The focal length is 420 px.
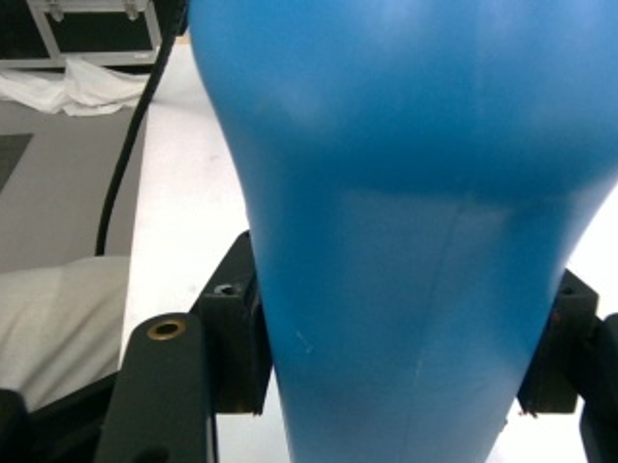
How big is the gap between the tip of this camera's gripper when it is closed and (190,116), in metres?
0.37

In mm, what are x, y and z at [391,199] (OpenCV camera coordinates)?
(8, -3, 43)

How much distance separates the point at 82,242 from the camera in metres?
1.20

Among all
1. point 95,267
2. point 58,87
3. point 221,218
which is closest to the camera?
point 221,218

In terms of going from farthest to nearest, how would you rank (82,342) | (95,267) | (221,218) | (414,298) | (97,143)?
(97,143), (95,267), (82,342), (221,218), (414,298)

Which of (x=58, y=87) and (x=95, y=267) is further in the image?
(x=58, y=87)

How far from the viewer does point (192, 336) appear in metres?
0.07

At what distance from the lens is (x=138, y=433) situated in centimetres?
5.0

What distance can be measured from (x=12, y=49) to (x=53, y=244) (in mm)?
1000

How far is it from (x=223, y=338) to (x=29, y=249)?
4.329ft

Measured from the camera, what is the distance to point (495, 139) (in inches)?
1.47

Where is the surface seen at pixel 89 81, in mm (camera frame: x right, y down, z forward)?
(-855, -588, 1702)

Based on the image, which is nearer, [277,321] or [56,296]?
[277,321]

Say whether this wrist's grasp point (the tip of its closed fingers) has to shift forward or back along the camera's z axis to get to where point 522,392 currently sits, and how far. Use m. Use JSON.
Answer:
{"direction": "back", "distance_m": 0.032}

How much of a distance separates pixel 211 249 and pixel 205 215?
37 millimetres

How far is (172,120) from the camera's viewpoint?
42.8 cm

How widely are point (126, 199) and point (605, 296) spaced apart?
1297 mm

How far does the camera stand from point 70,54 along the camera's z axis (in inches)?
67.80

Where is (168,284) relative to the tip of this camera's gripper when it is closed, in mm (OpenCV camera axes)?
(-107, 28, 168)

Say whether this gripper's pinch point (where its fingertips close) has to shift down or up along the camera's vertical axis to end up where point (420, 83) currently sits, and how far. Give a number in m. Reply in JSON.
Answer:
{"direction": "up", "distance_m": 0.019}

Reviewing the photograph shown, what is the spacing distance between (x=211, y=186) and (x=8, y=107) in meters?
1.81

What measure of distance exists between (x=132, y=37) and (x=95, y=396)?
1.94 metres

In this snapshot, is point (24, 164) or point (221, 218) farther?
point (24, 164)

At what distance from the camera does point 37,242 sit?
47.02 inches

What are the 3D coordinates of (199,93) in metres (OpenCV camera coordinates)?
(-0.119, -0.152, 0.470)

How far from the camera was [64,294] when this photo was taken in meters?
0.43

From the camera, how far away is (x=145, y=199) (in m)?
0.34
